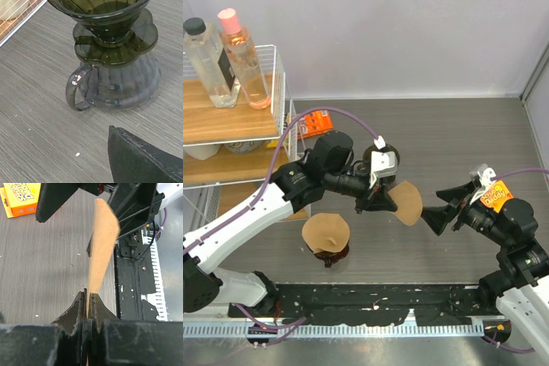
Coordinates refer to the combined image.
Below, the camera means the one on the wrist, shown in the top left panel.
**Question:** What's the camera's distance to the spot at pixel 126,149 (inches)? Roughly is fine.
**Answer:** approx. 5 inches

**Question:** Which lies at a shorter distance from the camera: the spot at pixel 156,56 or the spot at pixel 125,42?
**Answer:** the spot at pixel 125,42

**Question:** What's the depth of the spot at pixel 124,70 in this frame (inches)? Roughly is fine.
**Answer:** approx. 14 inches

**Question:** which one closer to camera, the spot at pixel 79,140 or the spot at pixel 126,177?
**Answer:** the spot at pixel 126,177

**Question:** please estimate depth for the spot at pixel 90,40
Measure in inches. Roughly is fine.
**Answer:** approx. 14 inches

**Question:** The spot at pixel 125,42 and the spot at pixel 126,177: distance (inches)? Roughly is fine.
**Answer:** approx. 9 inches

